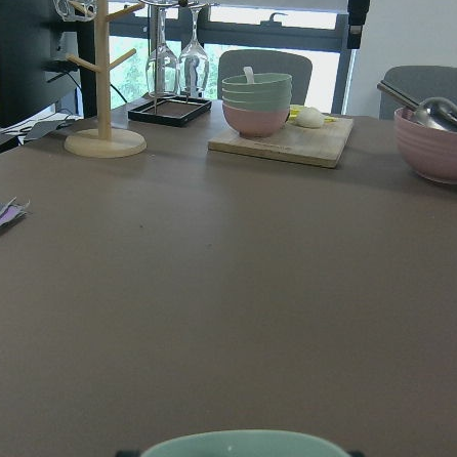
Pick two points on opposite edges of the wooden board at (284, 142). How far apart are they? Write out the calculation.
Real size ≈ 26.3 cm
Opposite edges: (208, 142), (344, 142)
Apparent size = 344 - 208 = 136 px
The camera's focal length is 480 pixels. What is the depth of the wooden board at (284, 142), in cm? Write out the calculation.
Depth = focal length · real size / apparent size = 480 · 26.3 / 136 = 92.8 cm
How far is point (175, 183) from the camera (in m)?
0.727
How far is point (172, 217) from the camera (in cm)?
61.8
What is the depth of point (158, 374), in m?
0.366
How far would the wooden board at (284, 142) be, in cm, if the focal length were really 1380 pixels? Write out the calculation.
Depth = focal length · real size / apparent size = 1380 · 26.3 / 136 = 266.9 cm
